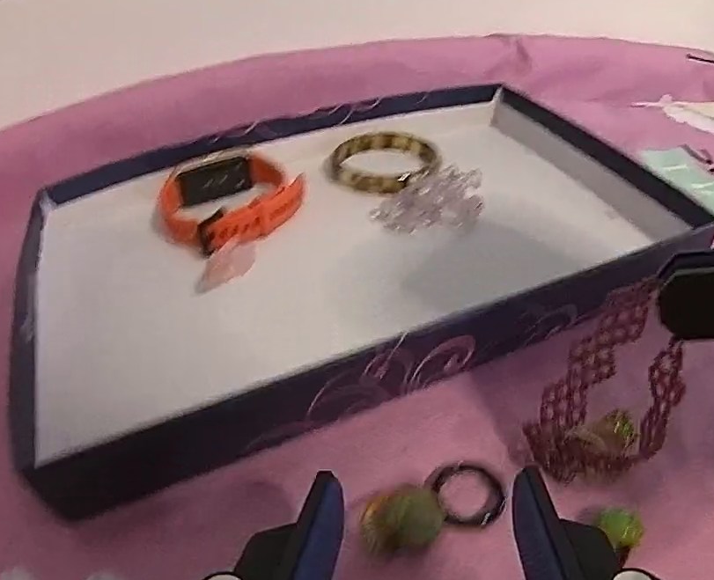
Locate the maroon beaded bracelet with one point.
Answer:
(608, 378)

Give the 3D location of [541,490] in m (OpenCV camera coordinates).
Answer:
(0.038, 0.041, 0.101)

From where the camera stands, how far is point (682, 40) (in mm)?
486

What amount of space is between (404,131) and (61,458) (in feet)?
0.895

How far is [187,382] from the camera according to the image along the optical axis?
0.620 ft

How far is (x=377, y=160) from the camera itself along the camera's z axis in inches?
12.38

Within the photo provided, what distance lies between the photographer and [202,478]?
0.160 meters

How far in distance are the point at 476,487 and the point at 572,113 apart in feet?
1.062

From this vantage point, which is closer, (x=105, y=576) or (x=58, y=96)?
(x=105, y=576)

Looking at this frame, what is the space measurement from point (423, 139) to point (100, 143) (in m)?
0.215

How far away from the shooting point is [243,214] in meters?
0.242

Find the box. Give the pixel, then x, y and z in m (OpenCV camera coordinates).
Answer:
(335, 386), at (-0.007, 0.029, 0.162)

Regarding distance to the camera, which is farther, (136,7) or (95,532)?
(136,7)

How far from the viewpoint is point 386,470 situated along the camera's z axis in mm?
160

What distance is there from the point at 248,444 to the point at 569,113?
344 mm

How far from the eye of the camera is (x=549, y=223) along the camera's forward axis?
26.3 centimetres

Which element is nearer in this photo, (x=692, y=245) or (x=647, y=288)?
(x=647, y=288)

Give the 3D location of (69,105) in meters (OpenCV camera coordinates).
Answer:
(-0.204, -0.133, 0.327)

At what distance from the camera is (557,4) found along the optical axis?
41.9 cm
